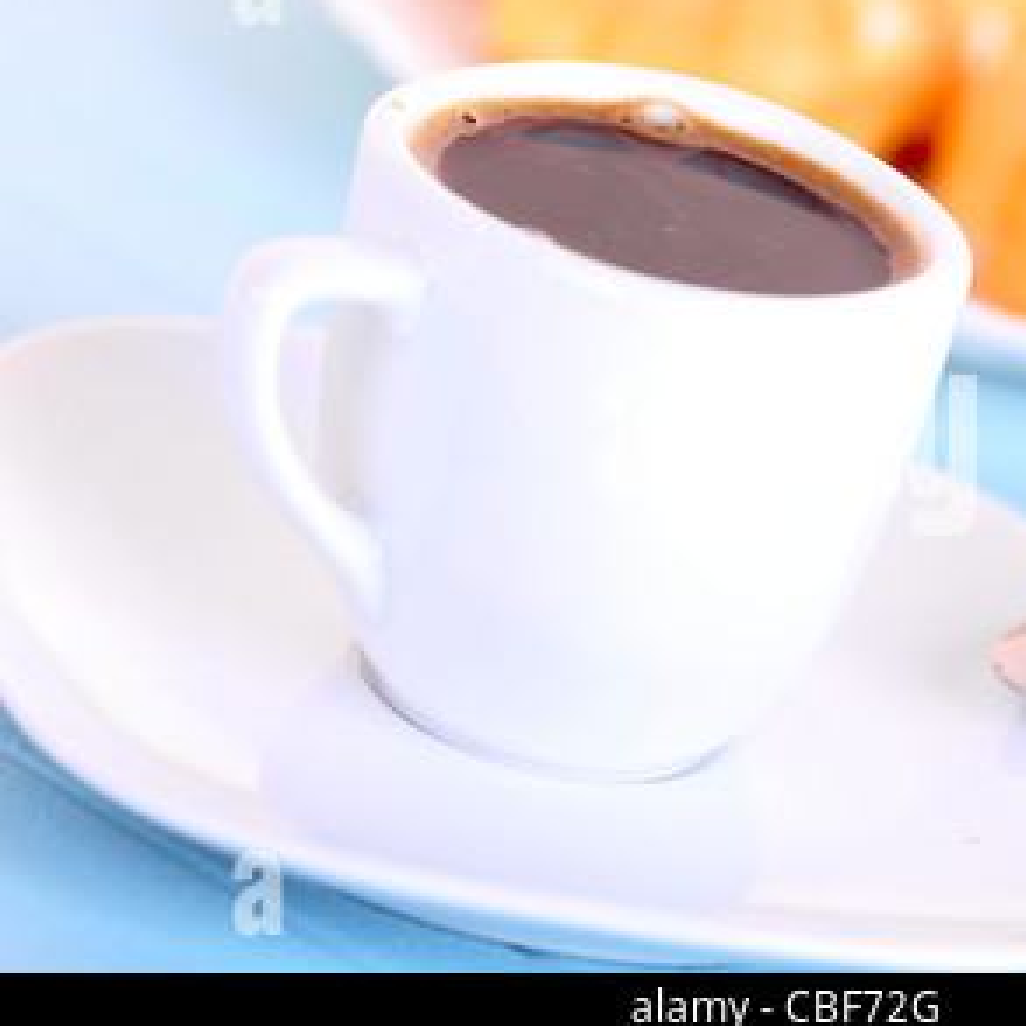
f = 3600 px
How far is the white coffee cup from where the picture was taken? Answer: around 387 millimeters
From the camera, how far is the coffee cup handle at (260, 376)? Answer: around 382 millimeters
please estimate depth for the spot at pixel (407, 495) Answer: around 400 millimeters
Please tell me the depth of the spot at pixel (131, 859) as seen from the camera. Answer: around 395 millimeters
